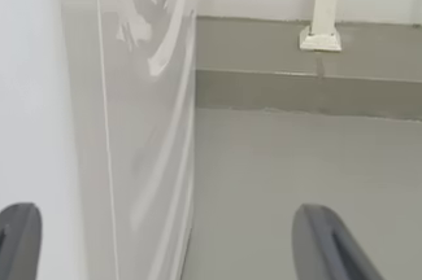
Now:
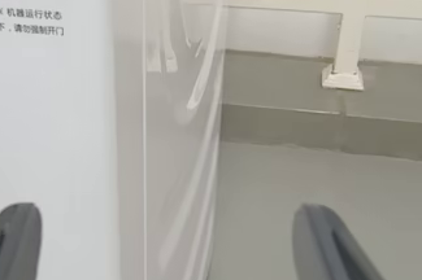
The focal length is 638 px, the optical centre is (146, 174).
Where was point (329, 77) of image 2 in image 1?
[306, 38]
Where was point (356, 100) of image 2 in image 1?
[334, 61]
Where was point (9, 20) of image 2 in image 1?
out of view
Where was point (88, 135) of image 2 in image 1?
[40, 84]
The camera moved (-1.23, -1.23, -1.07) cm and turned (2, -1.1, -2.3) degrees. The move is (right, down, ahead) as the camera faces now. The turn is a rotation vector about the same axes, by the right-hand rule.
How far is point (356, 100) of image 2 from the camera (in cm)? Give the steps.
In image 1: (334, 61)
Lens distortion: small
With the camera's turn undone = (334, 61) rotated by (-2, 1.1, 2.3) degrees = (350, 91)
Disparity in y = 91 − 100 = -9 px, too small to triangulate
Depth ≈ 109.9 cm
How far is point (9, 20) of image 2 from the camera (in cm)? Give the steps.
In image 1: out of view, so can't triangulate
Depth ≈ 25.4 cm
